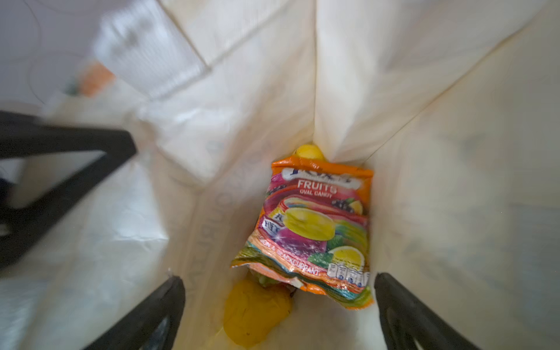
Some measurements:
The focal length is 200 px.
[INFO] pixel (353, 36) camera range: 9 cm
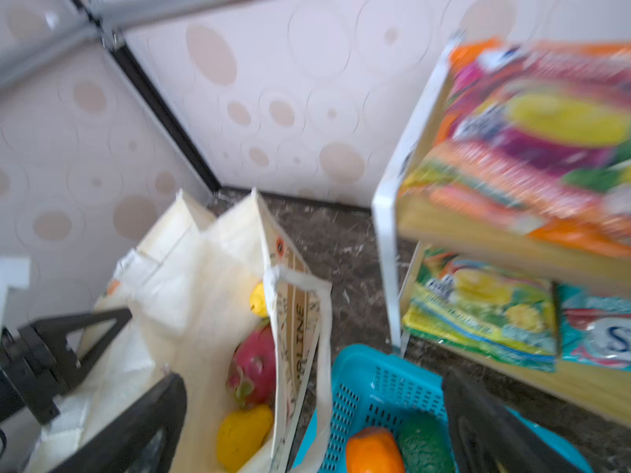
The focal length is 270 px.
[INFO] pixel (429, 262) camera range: 31 cm
